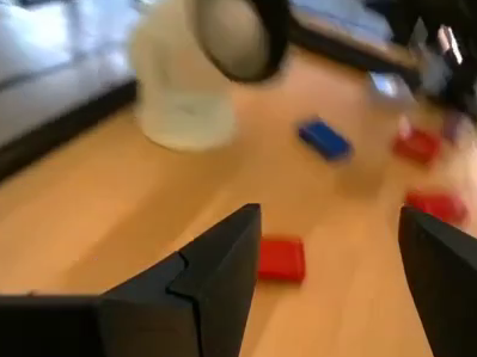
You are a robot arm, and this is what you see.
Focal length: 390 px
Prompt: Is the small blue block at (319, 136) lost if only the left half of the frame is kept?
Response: Yes

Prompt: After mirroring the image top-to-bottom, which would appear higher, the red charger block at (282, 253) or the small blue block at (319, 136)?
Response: The red charger block

